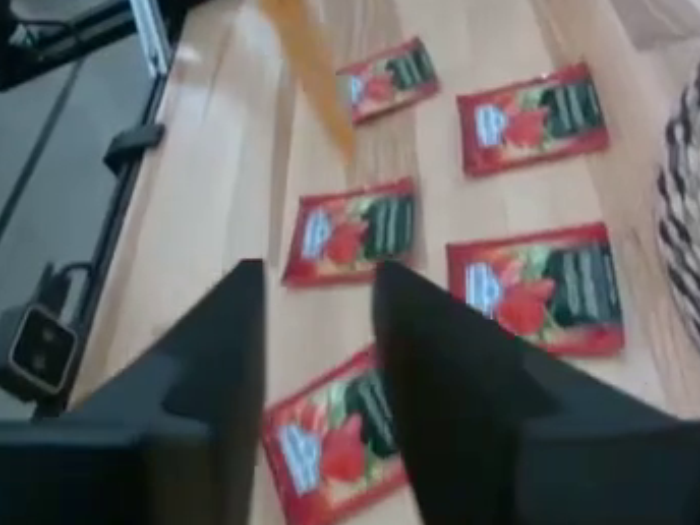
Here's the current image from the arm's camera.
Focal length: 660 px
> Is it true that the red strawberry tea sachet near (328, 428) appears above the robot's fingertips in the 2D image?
No.
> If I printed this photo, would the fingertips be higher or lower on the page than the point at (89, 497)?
In the photo, the fingertips appear higher than the point at (89, 497).
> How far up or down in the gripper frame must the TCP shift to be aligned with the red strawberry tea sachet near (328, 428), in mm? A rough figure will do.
I'd say 164 mm down.
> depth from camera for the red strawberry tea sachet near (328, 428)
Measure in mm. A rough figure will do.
It's roughly 305 mm from the lens.
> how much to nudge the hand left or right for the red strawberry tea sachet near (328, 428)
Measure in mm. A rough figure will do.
22 mm to the right, roughly.
